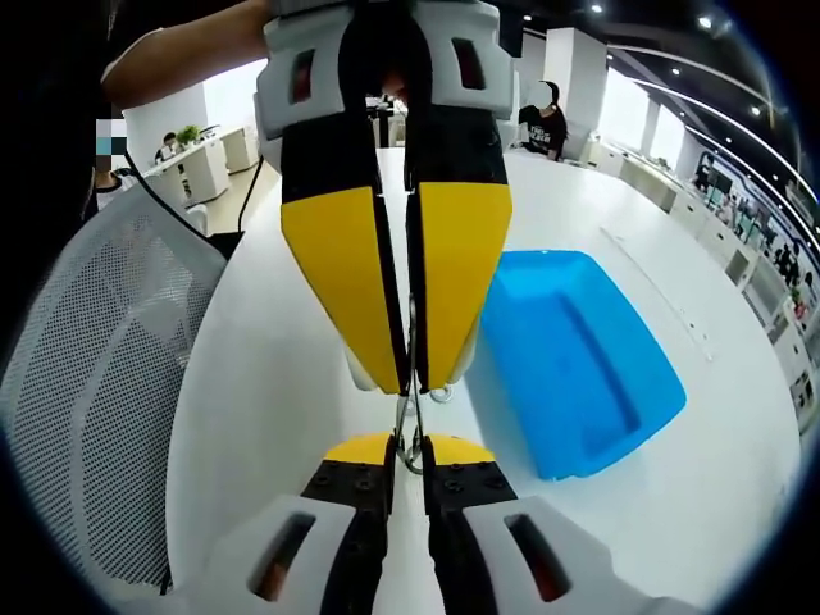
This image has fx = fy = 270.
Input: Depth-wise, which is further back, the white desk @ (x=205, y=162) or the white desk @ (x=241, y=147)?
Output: the white desk @ (x=241, y=147)
